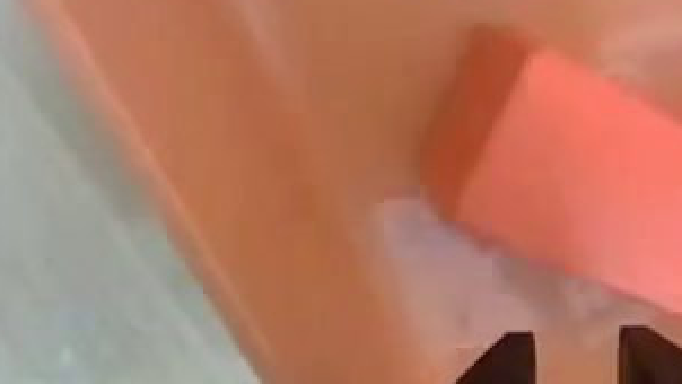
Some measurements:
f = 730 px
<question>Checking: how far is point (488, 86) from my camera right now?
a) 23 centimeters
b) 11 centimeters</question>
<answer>b) 11 centimeters</answer>
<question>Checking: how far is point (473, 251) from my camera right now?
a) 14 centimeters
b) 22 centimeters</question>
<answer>a) 14 centimeters</answer>
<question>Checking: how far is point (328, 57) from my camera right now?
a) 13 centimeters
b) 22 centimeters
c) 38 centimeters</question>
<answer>a) 13 centimeters</answer>
